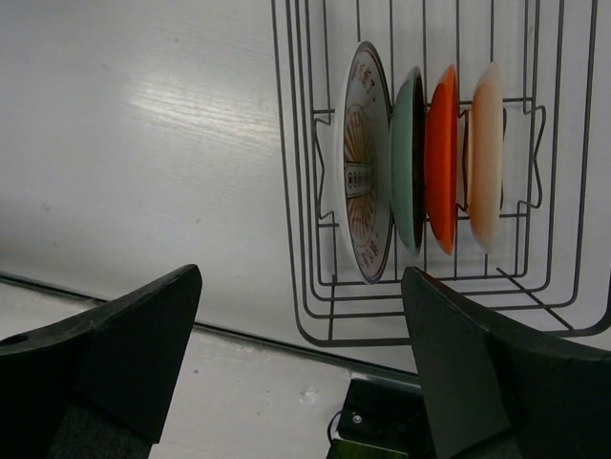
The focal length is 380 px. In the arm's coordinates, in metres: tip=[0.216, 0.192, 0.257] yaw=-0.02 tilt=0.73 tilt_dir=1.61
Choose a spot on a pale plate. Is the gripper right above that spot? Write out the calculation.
Pale plate: pixel (359, 233)
Spot straight below the gripper: (321, 211)
Error right in the picture ≈ 0.030 m
Error up in the picture ≈ -0.001 m
Picture right, in the arm's axes = (cos(yaw), sin(yaw)) = (cos(-0.02), sin(-0.02)) = (1.000, -0.020)
Picture up, in the arm's axes = (-sin(yaw), cos(yaw)) = (0.020, 1.000)
Move = error right · picture right + error up · picture up = 0.030 · (1.000, -0.020) + (-0.001) · (0.020, 1.000) = (0.030, -0.002) m
Goal = tip + move = (0.216, 0.192) + (0.030, -0.002) = (0.246, 0.190) m
Length of the move = √(0.030² + (-0.002)²) = 0.030 m
Lined up (within 0.02 m)? 0.030 ≥ 0.02, so no
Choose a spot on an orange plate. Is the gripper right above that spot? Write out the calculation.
Orange plate: pixel (442, 119)
Spot straight below the gripper: (321, 211)
Error right in the picture ≈ 0.085 m
Error up in the picture ≈ 0.076 m
Picture right, in the arm's axes = (cos(yaw), sin(yaw)) = (cos(-0.02), sin(-0.02)) = (1.000, -0.020)
Picture up, in the arm's axes = (-sin(yaw), cos(yaw)) = (0.020, 1.000)
Move = error right · picture right + error up · picture up = 0.085 · (1.000, -0.020) + 0.076 · (0.020, 1.000) = (0.087, 0.074) m
Goal = tip + move = (0.216, 0.192) + (0.087, 0.074) = (0.303, 0.266) m
Length of the move = √(0.087² + 0.074²) = 0.114 m
Lined up (within 0.02 m)? 0.114 ≥ 0.02, so no
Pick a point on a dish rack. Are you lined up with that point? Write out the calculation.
Dish rack: pixel (529, 281)
Spot straight below the gripper: (321, 211)
Error right in the picture ≈ 0.219 m
Error up in the picture ≈ -0.073 m
Picture right, in the arm's axes = (cos(yaw), sin(yaw)) = (cos(-0.02), sin(-0.02)) = (1.000, -0.020)
Picture up, in the arm's axes = (-sin(yaw), cos(yaw)) = (0.020, 1.000)
Move = error right · picture right + error up · picture up = 0.219 · (1.000, -0.020) + (-0.073) · (0.020, 1.000) = (0.218, -0.077) m
Goal = tip + move = (0.216, 0.192) + (0.218, -0.077) = (0.434, 0.115) m
Length of the move = √(0.218² + (-0.077)²) = 0.231 m
Lined up (within 0.02 m)? 0.231 ≥ 0.02, so no
